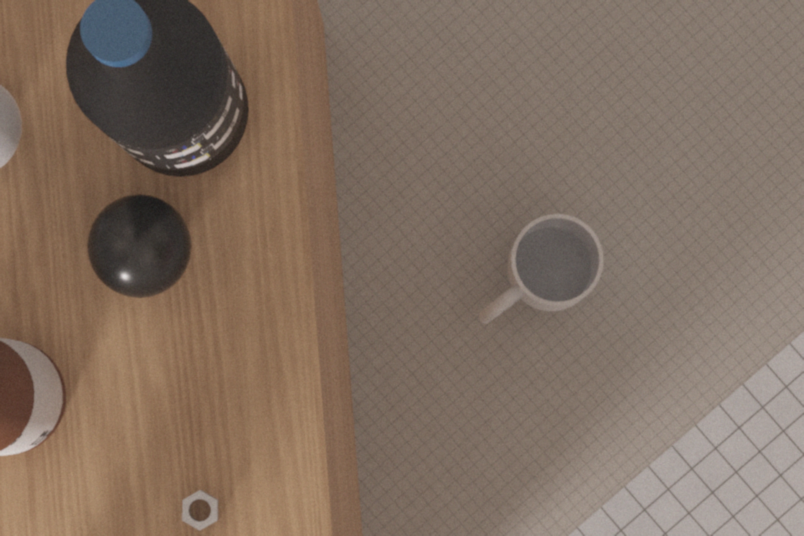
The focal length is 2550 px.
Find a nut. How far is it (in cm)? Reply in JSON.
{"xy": [191, 518], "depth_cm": 140.3}
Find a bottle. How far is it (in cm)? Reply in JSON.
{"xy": [157, 84], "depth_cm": 119.7}
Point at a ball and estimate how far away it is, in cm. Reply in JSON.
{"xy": [139, 245], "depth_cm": 136.5}
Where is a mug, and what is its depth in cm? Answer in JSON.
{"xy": [550, 265], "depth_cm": 196.2}
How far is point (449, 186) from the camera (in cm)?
197.1
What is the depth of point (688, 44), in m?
1.975
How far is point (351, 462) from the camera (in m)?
1.826
